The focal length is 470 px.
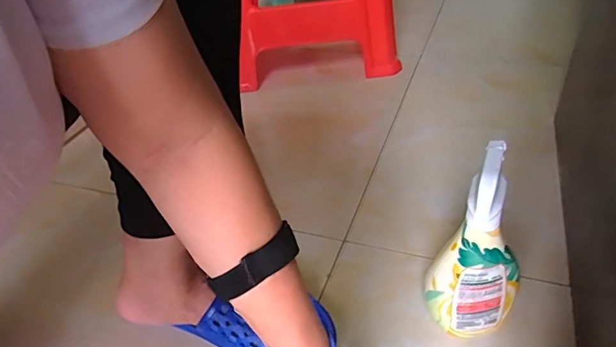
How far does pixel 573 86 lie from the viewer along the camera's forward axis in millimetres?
849

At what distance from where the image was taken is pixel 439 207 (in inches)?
25.73

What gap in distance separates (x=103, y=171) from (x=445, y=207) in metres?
0.541

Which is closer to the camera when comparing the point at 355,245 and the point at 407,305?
the point at 407,305

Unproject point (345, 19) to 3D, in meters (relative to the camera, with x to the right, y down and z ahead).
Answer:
(0.082, -0.339, 1.038)

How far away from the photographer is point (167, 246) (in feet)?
1.533

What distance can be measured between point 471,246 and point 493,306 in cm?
7.8

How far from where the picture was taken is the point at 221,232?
31.8 centimetres

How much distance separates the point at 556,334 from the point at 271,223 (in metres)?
0.360

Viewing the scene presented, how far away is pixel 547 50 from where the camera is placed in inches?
38.35

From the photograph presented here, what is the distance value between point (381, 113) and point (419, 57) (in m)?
0.331

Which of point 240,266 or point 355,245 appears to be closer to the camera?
point 240,266

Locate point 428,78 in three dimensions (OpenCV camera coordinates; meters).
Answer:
(0.267, -0.211, 1.050)

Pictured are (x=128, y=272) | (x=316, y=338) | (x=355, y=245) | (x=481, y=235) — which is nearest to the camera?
(x=316, y=338)

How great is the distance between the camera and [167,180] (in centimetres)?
31.3

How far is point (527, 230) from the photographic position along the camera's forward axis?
2.100ft

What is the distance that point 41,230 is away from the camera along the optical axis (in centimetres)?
72.4

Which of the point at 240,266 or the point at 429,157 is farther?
the point at 429,157

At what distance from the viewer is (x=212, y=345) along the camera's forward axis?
531 mm

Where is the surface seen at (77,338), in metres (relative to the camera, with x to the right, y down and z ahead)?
(-0.271, 0.194, 0.558)

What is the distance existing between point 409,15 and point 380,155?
698 mm

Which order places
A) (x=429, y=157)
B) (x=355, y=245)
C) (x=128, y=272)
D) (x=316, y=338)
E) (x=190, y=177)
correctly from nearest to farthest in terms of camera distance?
(x=190, y=177) < (x=316, y=338) < (x=128, y=272) < (x=355, y=245) < (x=429, y=157)

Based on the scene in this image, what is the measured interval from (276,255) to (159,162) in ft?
0.342
